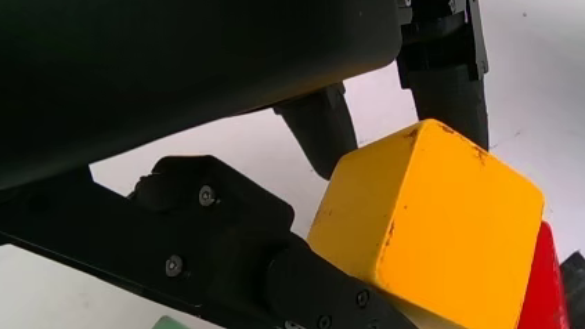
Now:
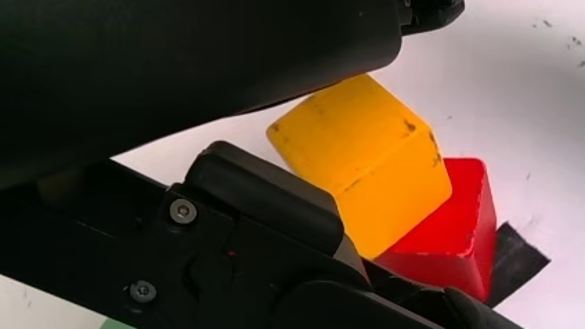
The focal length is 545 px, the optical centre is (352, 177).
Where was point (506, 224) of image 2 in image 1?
[577, 254]
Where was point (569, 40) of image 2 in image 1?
out of view
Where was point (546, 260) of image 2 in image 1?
out of view
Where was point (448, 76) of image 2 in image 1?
[518, 89]
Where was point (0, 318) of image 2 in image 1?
[58, 317]
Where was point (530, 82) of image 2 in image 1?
out of view
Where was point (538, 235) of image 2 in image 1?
out of view
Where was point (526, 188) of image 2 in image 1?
out of view
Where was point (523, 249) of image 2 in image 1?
out of view
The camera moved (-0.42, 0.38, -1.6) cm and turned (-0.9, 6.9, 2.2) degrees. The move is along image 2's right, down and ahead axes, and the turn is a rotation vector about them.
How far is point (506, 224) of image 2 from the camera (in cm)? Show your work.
Match in image 1: (577, 254)
Lens distortion: small
With the camera's turn undone = (577, 254) rotated by (0.9, -6.9, -2.2) degrees = (506, 235)
Shift in y = 235 - 224 = 11 px
Pixels from centre = 235 - 177 = 58 px
Depth = (focal length × move down - pixels from centre × move ahead) / shift = (545 × 0.38 - 58 × (-1.6)) / 11 = (207.1 - (-92.8)) / 11 = 299.9 / 11 = 27.3 cm
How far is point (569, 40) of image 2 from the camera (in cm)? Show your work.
Match in image 1: out of view, so can't triangulate
Depth ≈ 31.6 cm
